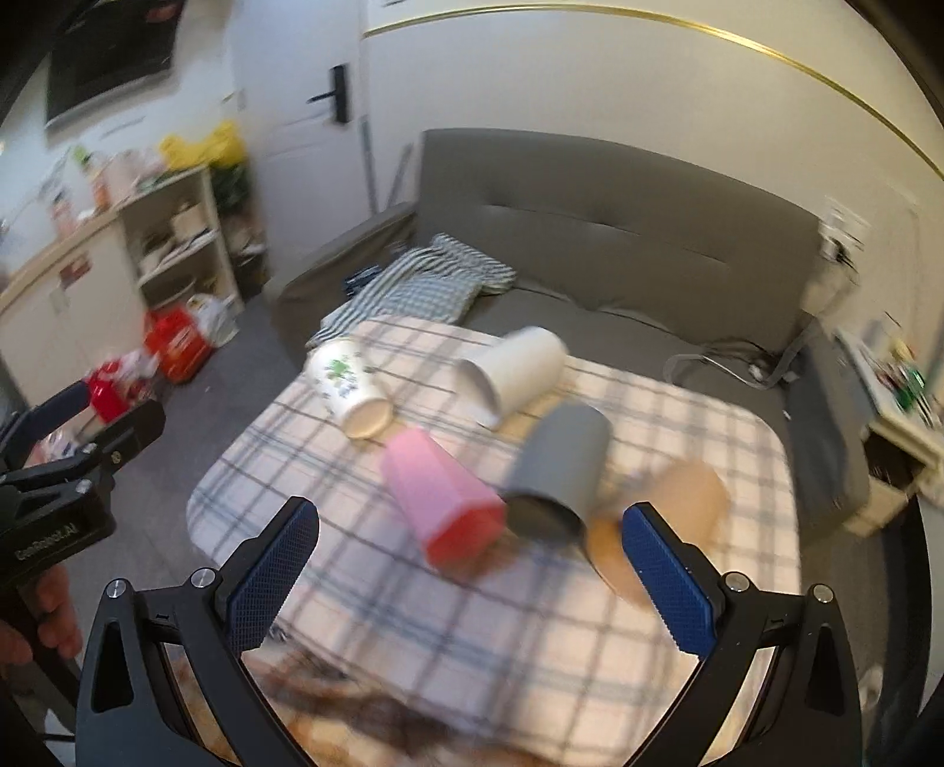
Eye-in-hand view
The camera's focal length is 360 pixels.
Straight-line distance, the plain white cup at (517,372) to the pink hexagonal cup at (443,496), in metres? approx. 0.142 m
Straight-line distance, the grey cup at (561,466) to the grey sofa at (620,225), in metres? approx. 0.784 m
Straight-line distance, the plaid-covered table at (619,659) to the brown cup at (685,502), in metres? approx. 0.121 m
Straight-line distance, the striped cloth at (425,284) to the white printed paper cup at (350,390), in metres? approx. 0.620 m
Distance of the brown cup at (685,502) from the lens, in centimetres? approx. 20.1 cm
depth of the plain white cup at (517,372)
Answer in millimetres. approx. 324 mm
